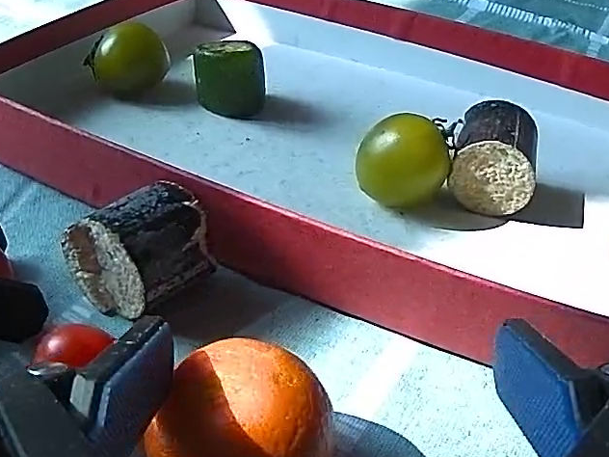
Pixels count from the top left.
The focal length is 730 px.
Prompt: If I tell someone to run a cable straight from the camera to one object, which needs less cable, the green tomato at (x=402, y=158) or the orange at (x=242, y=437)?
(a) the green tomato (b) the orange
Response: b

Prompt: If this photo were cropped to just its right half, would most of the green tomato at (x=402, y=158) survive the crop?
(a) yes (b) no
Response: a

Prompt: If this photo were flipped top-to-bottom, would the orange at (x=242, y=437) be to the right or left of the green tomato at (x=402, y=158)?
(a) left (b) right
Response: a

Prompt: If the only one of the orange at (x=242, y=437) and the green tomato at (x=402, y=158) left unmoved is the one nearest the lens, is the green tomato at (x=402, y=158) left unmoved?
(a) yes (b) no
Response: b

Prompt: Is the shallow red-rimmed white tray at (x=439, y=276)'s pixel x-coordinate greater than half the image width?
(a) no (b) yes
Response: b

